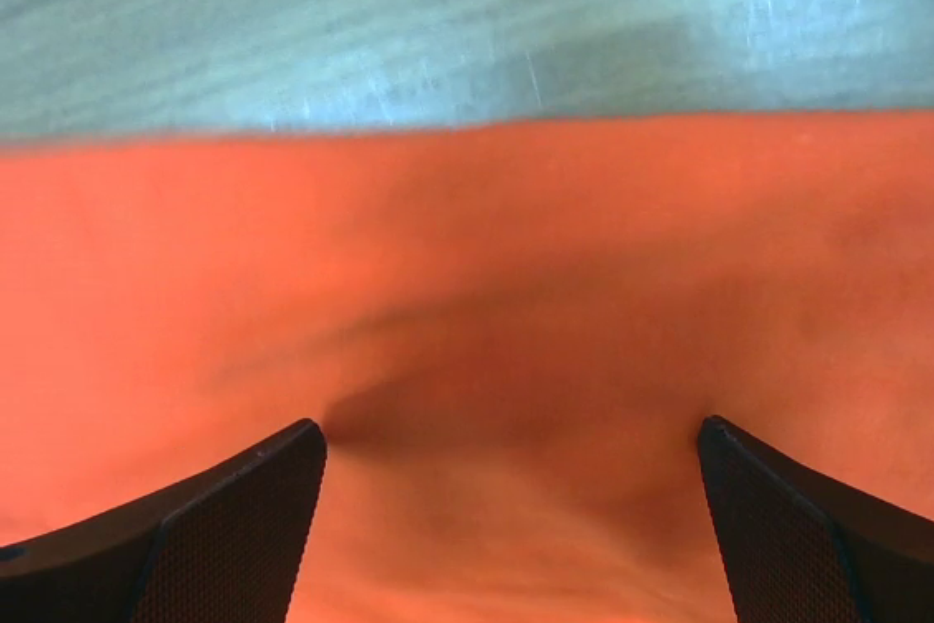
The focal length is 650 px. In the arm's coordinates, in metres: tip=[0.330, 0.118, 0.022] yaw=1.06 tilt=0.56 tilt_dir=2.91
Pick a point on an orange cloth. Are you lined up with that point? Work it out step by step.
Orange cloth: at (513, 314)
Spot straight below the gripper: (507, 432)
Offset right in the image ≈ 0.001 m
Offset up in the image ≈ 0.027 m
Image right, in the arm's axes = (cos(yaw), sin(yaw)) = (cos(1.06), sin(1.06)) = (0.489, 0.872)
Image up, in the arm's axes = (-sin(yaw), cos(yaw)) = (-0.872, 0.489)
Move = offset right * image right + offset up * image up = 0.001 * (0.489, 0.872) + 0.027 * (-0.872, 0.489) = (-0.023, 0.014) m
Goal = tip + move = (0.330, 0.118) + (-0.023, 0.014) = (0.307, 0.132) m
Length of the move = sqrt((-0.023)^2 + 0.014^2) = 0.027 m
Lined up (within 0.02 m)? 0.027 >= 0.02, so no
